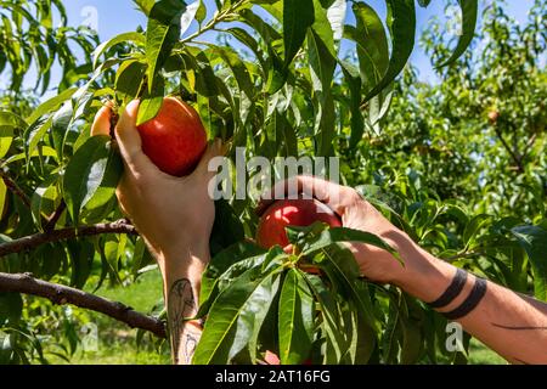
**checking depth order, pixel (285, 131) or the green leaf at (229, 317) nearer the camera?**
The green leaf at (229, 317).

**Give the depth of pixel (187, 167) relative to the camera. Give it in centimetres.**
134.1 centimetres.

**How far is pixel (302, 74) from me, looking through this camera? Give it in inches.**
55.7 inches.

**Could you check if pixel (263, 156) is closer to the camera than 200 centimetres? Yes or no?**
Yes.

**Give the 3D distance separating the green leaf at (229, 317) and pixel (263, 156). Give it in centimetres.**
38.5 centimetres.

